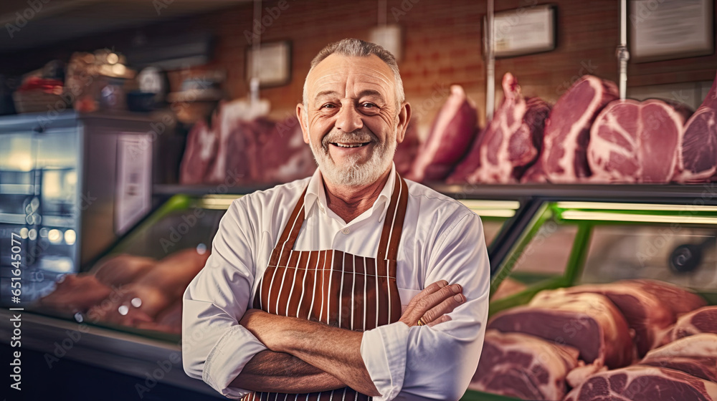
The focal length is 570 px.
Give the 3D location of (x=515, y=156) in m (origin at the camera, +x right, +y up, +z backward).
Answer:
(0.60, 0.17, -2.17)

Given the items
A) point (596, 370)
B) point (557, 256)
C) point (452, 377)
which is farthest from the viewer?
point (557, 256)

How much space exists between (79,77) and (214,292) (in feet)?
7.45

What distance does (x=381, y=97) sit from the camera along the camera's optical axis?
4.80 feet

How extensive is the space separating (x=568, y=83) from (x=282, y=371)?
1883 mm

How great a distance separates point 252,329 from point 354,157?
0.51 metres

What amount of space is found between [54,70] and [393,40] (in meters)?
1.93

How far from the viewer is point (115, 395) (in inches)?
87.7

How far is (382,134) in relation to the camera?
148 cm

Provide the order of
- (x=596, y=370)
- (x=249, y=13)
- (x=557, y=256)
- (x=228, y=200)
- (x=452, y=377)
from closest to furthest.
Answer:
(x=452, y=377), (x=596, y=370), (x=557, y=256), (x=228, y=200), (x=249, y=13)

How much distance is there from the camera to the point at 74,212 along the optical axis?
305 centimetres

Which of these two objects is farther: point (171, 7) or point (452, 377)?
point (171, 7)

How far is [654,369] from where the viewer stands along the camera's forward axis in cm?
160

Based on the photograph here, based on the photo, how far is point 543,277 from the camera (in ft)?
6.75

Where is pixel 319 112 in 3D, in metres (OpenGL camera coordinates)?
(-0.10, 0.23, -1.48)

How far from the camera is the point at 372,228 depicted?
1.54 meters

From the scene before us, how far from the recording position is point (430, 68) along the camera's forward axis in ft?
9.73

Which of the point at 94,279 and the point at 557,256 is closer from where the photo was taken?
the point at 557,256

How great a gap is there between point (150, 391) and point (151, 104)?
1873 mm

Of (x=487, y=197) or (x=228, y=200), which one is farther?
(x=228, y=200)

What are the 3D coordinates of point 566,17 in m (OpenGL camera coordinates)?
(0.93, 0.82, -2.52)

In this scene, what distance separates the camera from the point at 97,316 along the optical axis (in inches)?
97.3

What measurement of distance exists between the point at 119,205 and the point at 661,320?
2691mm
